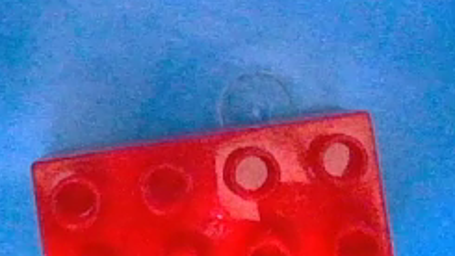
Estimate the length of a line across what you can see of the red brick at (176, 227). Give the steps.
True size ≈ 6.4 cm
Endpoints: (44, 248), (383, 196)
Size in the image = √((383 - 44)² + (248 - 196)²) = 343 px
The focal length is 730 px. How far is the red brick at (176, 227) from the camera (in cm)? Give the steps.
Distance from the camera = focal length · true size / size in the image = 730 · 6.4 / 343 = 13.6 cm
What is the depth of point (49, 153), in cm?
15.3
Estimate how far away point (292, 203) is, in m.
0.133
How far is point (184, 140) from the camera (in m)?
0.134
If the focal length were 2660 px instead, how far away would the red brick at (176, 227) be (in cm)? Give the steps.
Distance from the camera = focal length · true size / size in the image = 2660 · 6.4 / 343 = 49.6 cm
